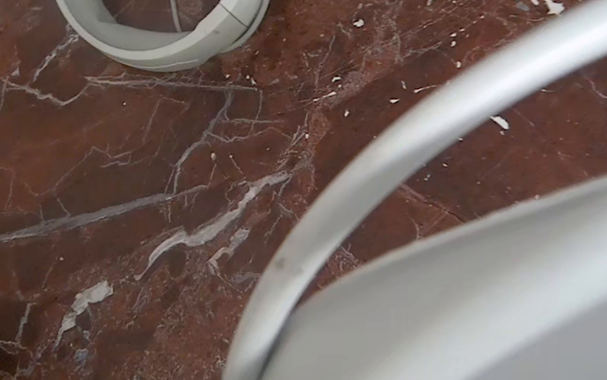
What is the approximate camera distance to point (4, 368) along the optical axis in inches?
13.83

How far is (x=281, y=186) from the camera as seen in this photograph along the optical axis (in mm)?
355

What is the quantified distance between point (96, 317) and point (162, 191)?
9.4 cm

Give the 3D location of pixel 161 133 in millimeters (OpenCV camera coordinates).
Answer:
(-108, -40, 371)

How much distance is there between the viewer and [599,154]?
1.113 feet

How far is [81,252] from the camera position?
1.185 feet

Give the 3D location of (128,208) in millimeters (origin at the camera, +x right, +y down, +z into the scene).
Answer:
(-130, 12, 363)

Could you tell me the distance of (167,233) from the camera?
14.05 inches

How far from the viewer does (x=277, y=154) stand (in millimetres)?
360

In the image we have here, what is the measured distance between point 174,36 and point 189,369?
0.209m

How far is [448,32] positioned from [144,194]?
240 millimetres

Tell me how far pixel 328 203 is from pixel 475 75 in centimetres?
2.4

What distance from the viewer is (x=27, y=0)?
407 millimetres

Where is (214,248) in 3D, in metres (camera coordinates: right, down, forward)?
(-0.064, 0.037, 0.352)

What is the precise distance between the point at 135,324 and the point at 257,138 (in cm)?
14.8

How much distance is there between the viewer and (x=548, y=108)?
1.139ft

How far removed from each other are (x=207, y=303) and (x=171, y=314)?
2.6cm

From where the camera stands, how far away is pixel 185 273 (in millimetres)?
351
